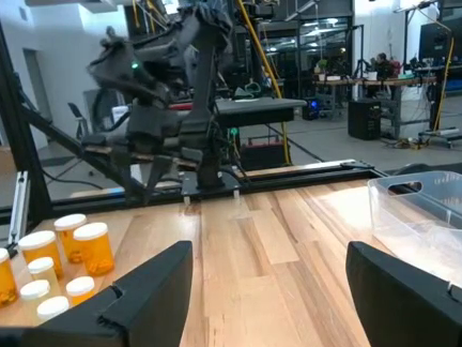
[request] What left/right and up/down correction puts the bottles at (42, 269) dead ahead of the jaws?
[reply] left by 25.6 centimetres and down by 17.7 centimetres
[request] Project the fingertip-to-bottles at (42, 269) vector onto the approach axis: how long is it?
[reply] 26.3 centimetres
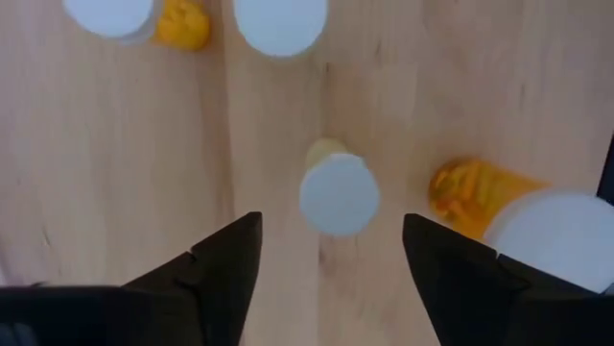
[request] What left/right and up/down correction puts the larger-capped bottle at (547, 226) dead ahead of the jaws?
[reply] right by 6.7 centimetres and up by 0.6 centimetres
